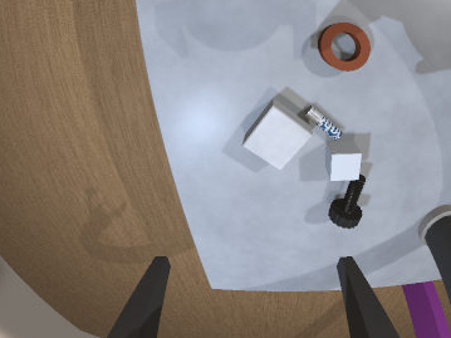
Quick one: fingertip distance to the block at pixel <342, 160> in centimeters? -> 18.6 centimetres
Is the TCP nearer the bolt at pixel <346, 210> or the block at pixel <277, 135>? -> the block
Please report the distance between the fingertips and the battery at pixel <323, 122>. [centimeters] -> 19.6 centimetres
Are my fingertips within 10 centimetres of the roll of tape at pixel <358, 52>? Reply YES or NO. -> NO
